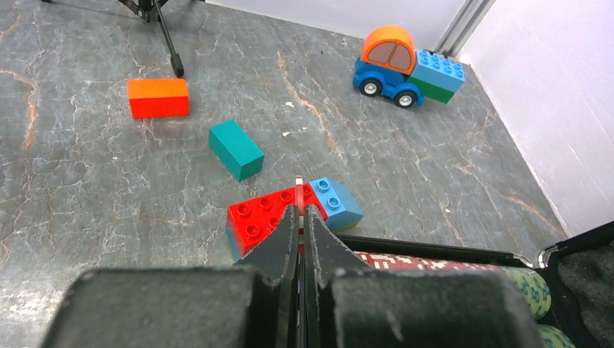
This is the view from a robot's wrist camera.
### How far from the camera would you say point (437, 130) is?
Roughly 15.8 inches.

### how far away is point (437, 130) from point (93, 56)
Roughly 16.0 inches.

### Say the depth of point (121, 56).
Roughly 13.2 inches.

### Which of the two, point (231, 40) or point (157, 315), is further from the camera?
Point (231, 40).

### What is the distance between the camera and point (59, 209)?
Roughly 8.9 inches.

